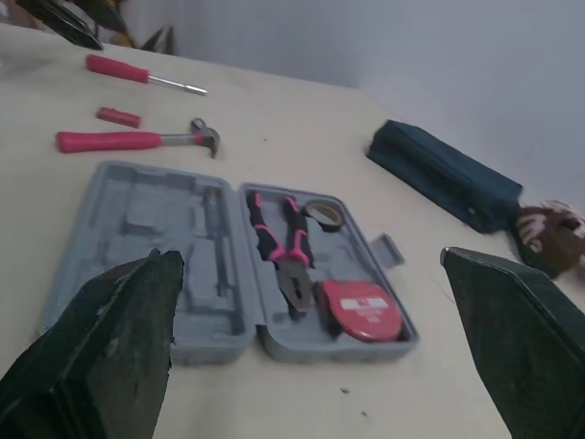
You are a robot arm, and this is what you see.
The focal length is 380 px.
From the camera's point of view, is point (317, 380) more than 0.54 m away? No
Can you tell me which is farther away, point (256, 324) or point (136, 230)? Point (136, 230)
How far away does point (106, 199) sit from the point where this was shot? 0.300 m
i need the depth for point (104, 293) 0.068 m
